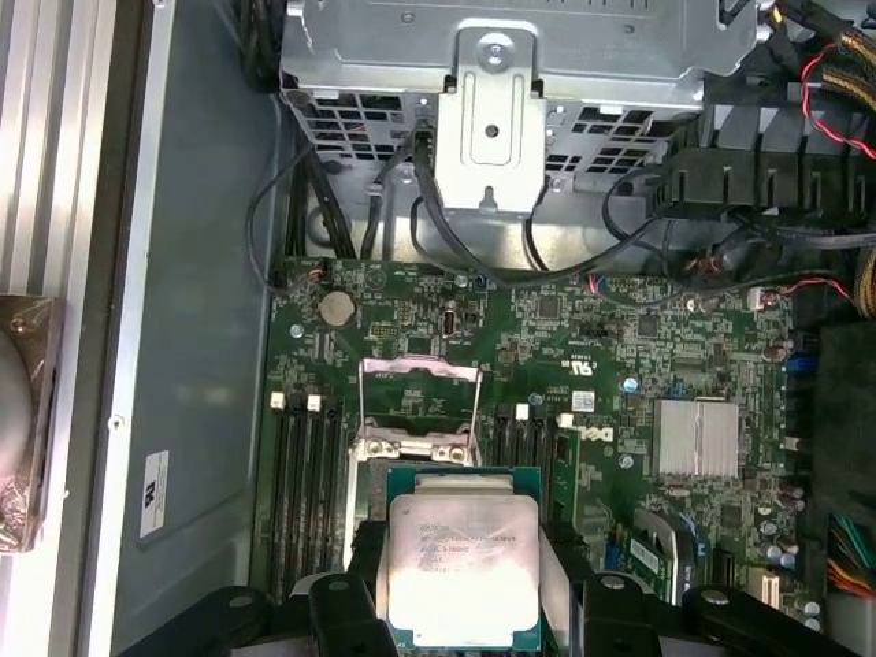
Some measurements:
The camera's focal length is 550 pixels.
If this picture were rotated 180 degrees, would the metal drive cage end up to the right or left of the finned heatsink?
right
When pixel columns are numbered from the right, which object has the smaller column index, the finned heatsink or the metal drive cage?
the finned heatsink
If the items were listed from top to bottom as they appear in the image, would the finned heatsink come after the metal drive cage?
yes
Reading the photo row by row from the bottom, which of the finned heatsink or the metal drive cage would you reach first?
the finned heatsink
